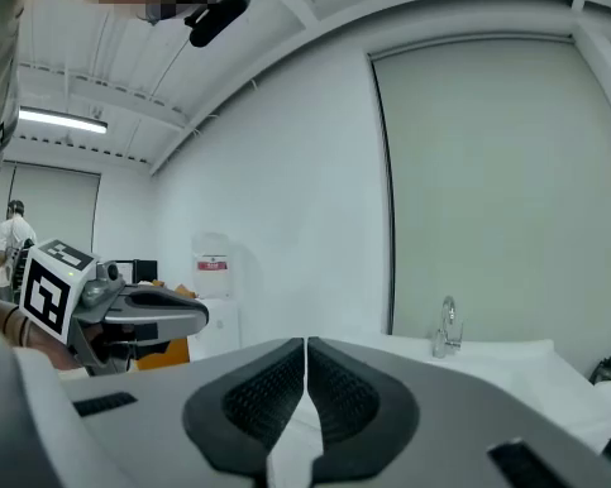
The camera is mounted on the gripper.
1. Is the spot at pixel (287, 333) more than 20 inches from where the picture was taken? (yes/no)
Yes.
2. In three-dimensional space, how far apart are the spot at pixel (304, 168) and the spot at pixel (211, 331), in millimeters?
1179 millimeters.
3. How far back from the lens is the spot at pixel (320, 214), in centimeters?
99.6 centimeters.
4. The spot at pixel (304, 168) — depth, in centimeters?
107.1 centimeters.
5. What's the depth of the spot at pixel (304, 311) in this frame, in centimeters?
102.2 centimeters.
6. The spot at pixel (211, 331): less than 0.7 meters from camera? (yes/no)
No.
